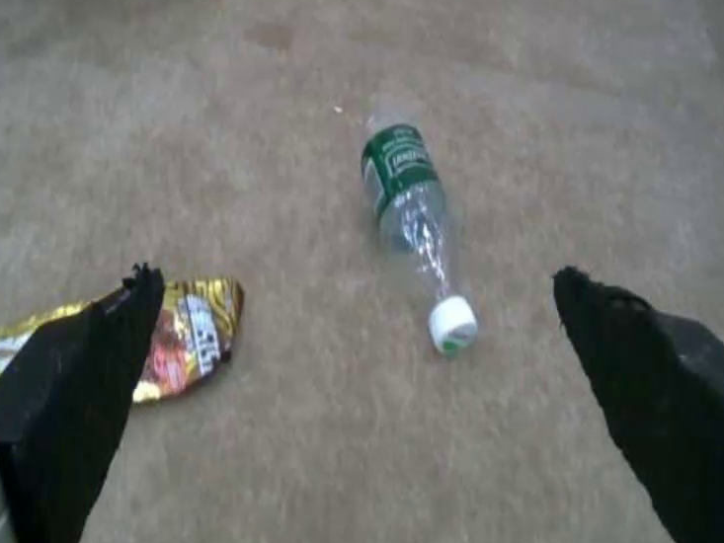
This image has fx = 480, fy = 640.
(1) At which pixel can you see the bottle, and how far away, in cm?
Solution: (410, 207), 37 centimetres
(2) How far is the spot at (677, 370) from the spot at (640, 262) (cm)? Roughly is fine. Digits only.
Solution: 39
